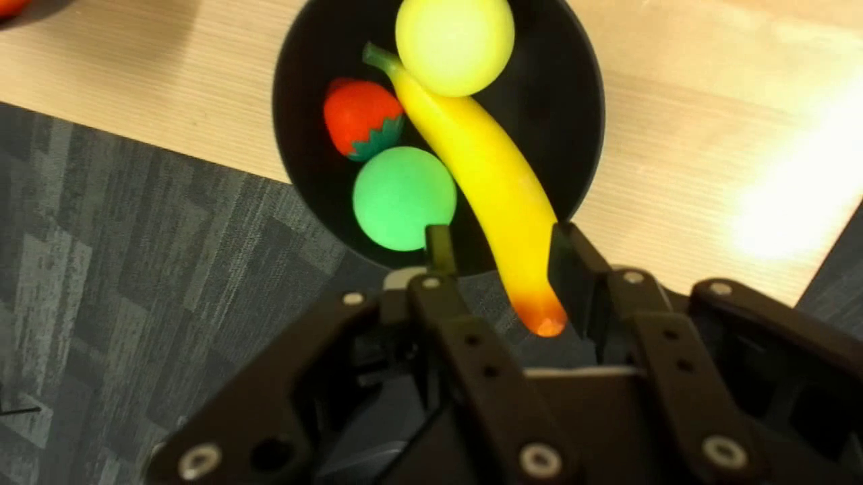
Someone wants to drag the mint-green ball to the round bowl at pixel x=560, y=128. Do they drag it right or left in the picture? Right
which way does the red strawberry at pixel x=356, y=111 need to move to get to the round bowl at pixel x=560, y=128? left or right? Right
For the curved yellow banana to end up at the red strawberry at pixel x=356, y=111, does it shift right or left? Left
